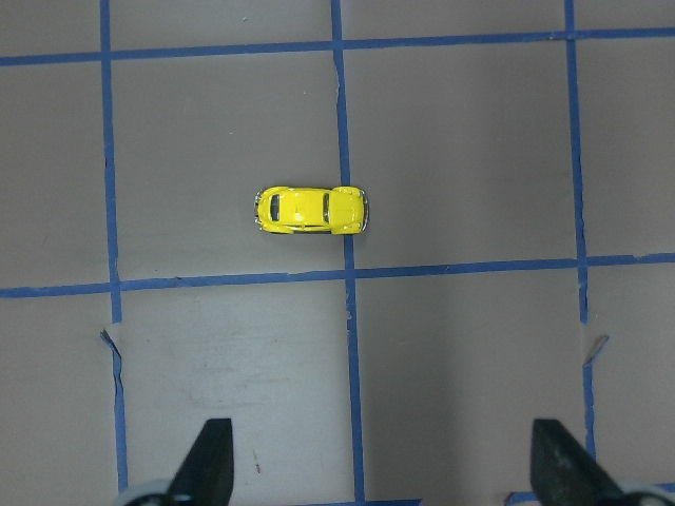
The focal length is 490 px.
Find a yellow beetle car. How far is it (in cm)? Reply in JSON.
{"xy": [287, 210], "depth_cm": 47.2}
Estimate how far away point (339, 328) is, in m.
0.501
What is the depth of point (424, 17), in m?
0.504
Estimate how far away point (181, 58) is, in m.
0.501
